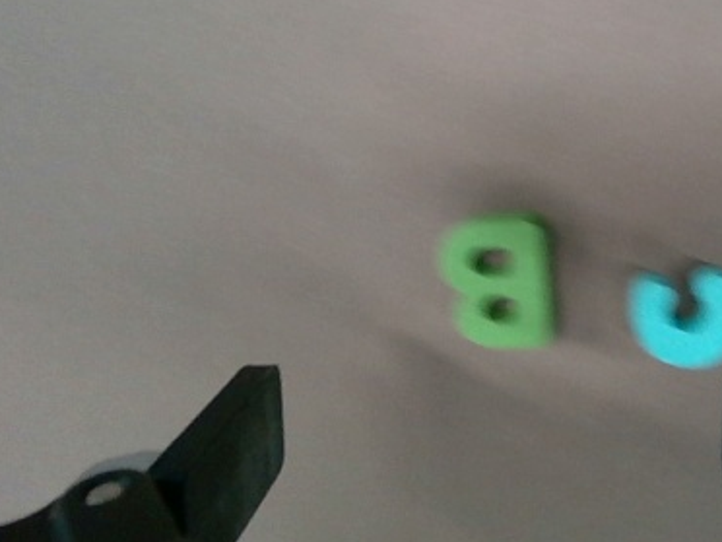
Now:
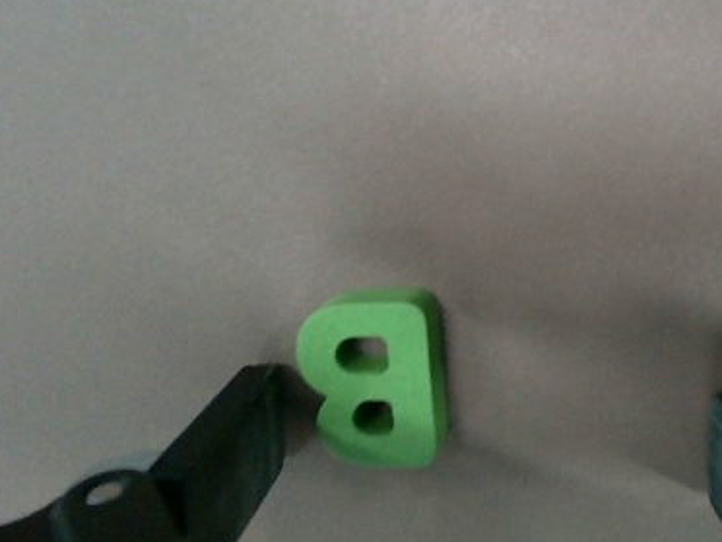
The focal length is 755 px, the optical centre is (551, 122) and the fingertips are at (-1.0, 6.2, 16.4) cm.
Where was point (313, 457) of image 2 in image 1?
[450, 339]
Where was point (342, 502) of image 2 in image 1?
[472, 379]
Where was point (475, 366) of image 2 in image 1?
[579, 274]
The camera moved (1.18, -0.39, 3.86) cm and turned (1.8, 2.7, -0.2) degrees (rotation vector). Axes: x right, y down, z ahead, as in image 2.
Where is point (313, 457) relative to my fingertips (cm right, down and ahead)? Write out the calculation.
Same point in image 1: (450, 339)
Lens distortion: small
Without the rotation = (450, 339) rotated by (-1.8, -2.7, 0.2) degrees = (412, 366)
Shift in x = 412 − 313 = 99 px
Pixels from centre = 412 − 551 = -139 px
Depth = (focal length × move right − pixels from centre × move ahead) / shift = (755 × 1.18 − (-139) × 3.86) / 99 = (890.9 − (-536.54)) / 99 = 1427.44 / 99 = 14.4 cm
Right of the camera = (x − centre x) × depth / focal length = (313 − 551) × 14.4 / 755 = -4.5 cm
Down from the camera = (y − centre y) × depth / focal length = (457 − 122) × 14.4 / 755 = 6.4 cm
From the fingertips = (right, down, depth) − fingertips = (-4.5, 6.4, 14.4) − (-1.0, 6.2, 16.4) = (-3.5, 0.2, -2.0) cm
Between the fingers? maybe
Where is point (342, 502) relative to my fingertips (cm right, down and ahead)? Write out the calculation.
Same point in image 1: (472, 379)
Lens distortion: small
Without the rotation = (472, 379) rotated by (-1.8, -2.7, 0.2) degrees = (434, 407)
Shift in y = 407 − 502 = -95 px
Pixels from centre = 407 − 122 = 285 px
Depth = (focal length × move down − pixels from centre × move ahead) / shift = (755 × (-0.39) − 285 × 3.86) / (-95) = (-294.45 − 1100.1) / (-95) = -1394.55 / (-95) = 14.7 cm
Right of the camera = (x − centre x) × depth / focal length = (342 − 551) × 14.7 / 755 = -4.1 cm
Down from the camera = (y − centre y) × depth / focal length = (502 − 122) × 14.7 / 755 = 7.4 cm
From the fingertips = (right, down, depth) − fingertips = (-4.1, 7.4, 14.7) − (-1.0, 6.2, 16.4) = (-3.1, 1.2, -1.7) cm
Between the fingers? maybe
